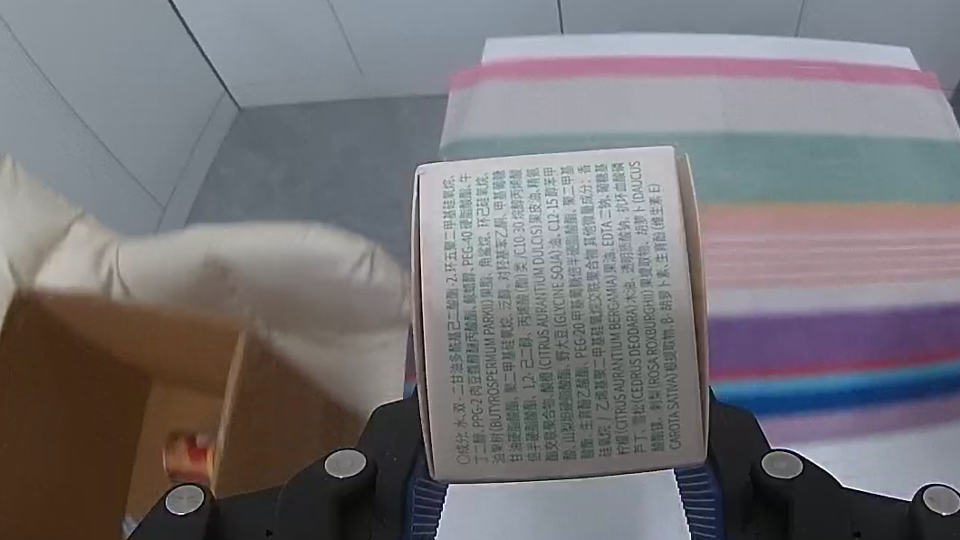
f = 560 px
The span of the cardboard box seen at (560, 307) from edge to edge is 0.046 m.
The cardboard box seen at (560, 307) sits 0.085 m from the camera.
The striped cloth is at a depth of 0.446 m.
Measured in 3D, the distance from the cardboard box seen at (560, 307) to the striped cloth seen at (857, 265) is 0.449 m.
